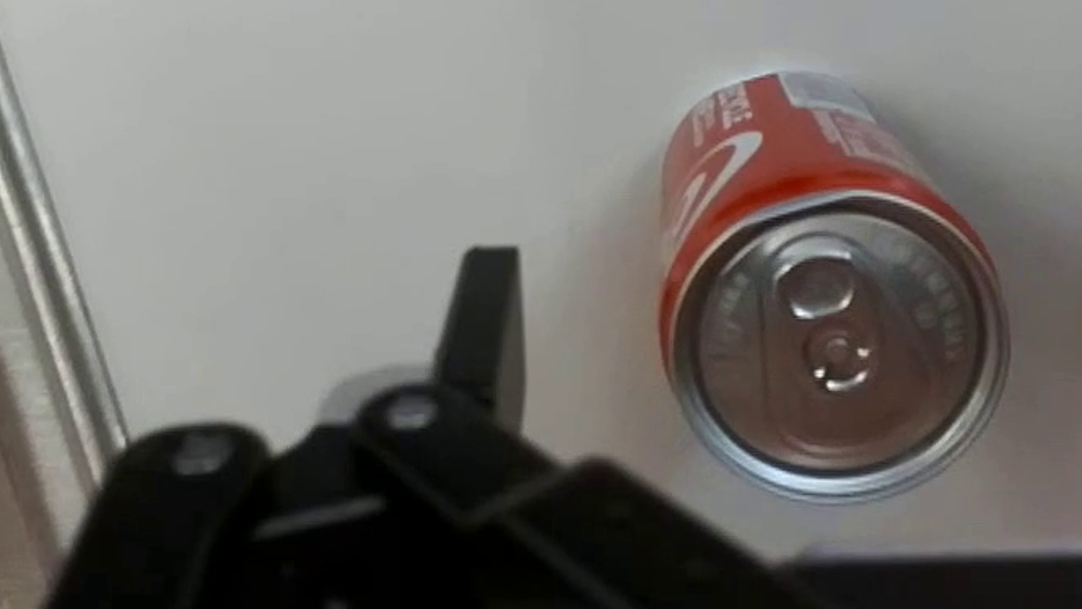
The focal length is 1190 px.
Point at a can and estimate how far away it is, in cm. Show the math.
Pixel: (835, 300)
Endpoints: (663, 284), (999, 284)
Span in pixels = 999 - 663 = 336 px
Physical span: about 5.4 cm
Distance from the camera = focal length * physical span / span in pixels = 1190 * 5.4 / 336 = 19.1 cm
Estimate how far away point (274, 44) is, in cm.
29.1
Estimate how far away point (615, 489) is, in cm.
9.7
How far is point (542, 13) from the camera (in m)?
0.287
